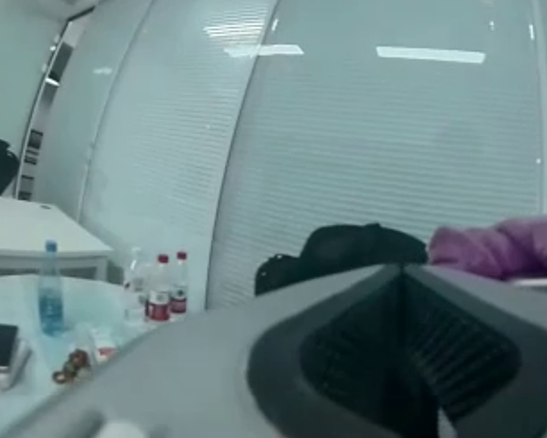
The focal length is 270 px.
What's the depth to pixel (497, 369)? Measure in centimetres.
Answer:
5.3 cm
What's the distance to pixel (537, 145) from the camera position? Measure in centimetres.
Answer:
51.9 cm
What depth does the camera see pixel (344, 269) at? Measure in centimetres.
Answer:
66.9 cm
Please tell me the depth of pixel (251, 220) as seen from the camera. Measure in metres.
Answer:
1.036 m
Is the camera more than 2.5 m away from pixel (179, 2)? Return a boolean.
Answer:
false
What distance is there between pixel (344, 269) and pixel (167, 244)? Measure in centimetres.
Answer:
86.7 cm
